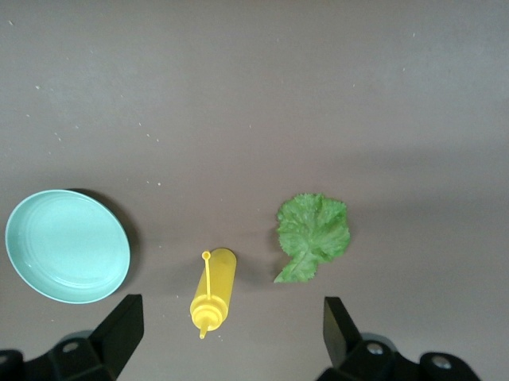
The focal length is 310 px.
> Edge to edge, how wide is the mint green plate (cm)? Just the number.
19.9
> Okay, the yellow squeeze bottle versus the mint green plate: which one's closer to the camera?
yellow squeeze bottle
